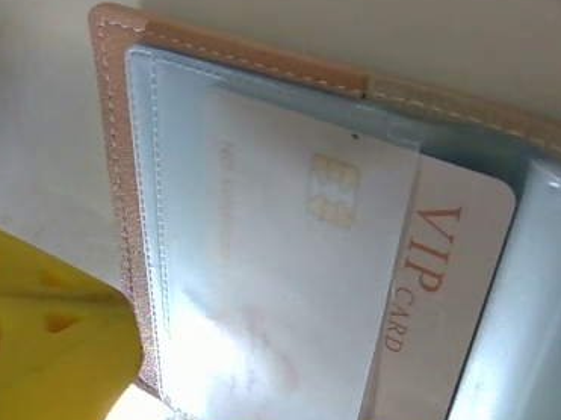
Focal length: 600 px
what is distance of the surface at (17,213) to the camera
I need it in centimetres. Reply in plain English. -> The distance from the camera to the surface at (17,213) comes out to 17.9 cm.
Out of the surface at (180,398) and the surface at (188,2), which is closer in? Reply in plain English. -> When the surface at (180,398) and the surface at (188,2) are compared by distance to the camera, the closer is the surface at (188,2).
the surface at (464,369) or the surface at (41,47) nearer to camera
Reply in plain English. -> Comparing how far the surface at (464,369) and the surface at (41,47) are from the camera, the nearer is the surface at (464,369).
